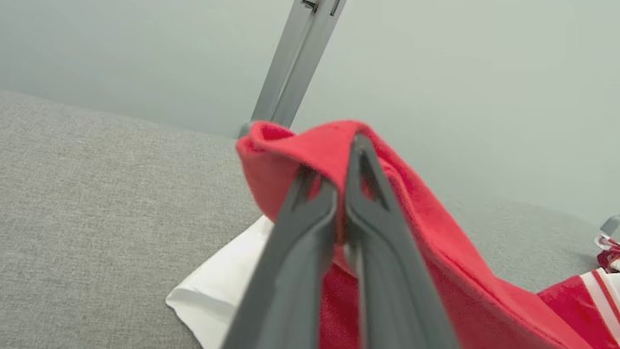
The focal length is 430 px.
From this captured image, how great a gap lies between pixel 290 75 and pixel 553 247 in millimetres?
475

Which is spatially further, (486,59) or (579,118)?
(579,118)

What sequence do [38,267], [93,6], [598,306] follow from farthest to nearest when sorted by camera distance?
[93,6] → [598,306] → [38,267]

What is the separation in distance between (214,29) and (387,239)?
64.7 centimetres

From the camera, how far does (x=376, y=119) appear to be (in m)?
0.803

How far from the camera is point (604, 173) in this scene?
1017 millimetres

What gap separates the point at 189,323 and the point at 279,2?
52.7 centimetres

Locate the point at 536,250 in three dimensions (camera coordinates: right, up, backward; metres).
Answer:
(0.267, -0.090, -0.496)

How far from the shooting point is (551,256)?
0.500m

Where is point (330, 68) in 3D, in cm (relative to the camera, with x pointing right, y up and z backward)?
(3.6, 18.8, -72.8)

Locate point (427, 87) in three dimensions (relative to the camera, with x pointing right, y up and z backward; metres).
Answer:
(0.224, 0.166, -0.782)

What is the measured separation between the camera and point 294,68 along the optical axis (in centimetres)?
71.8

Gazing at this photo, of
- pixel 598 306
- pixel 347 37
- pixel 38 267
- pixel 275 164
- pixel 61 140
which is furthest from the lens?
pixel 347 37

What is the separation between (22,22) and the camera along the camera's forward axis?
59.7cm

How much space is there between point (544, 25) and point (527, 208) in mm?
377

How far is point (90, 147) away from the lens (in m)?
0.352

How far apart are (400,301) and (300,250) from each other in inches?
0.73

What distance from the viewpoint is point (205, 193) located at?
13.95 inches

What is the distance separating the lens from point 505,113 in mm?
853

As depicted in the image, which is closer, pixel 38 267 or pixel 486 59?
pixel 38 267

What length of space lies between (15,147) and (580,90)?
0.971m

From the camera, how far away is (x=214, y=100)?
28.65 inches

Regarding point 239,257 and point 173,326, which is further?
point 239,257
